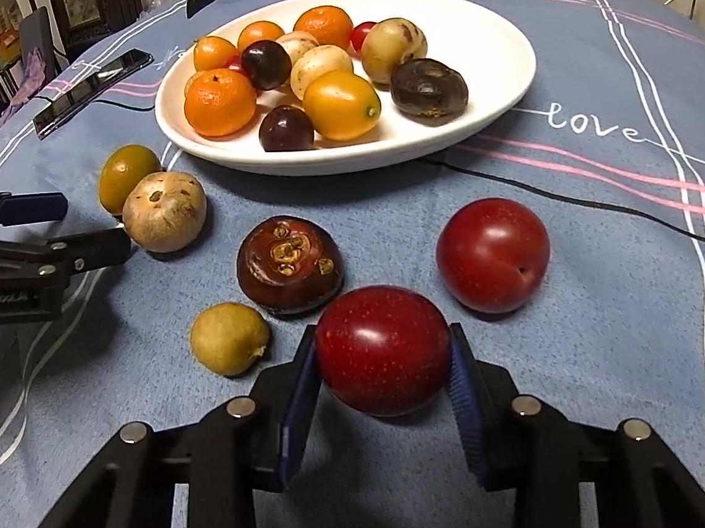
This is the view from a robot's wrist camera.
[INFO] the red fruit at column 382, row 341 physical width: 3.7 cm
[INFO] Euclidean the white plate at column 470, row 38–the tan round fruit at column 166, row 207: 23.8 cm
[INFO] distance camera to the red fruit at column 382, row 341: 9.5 cm
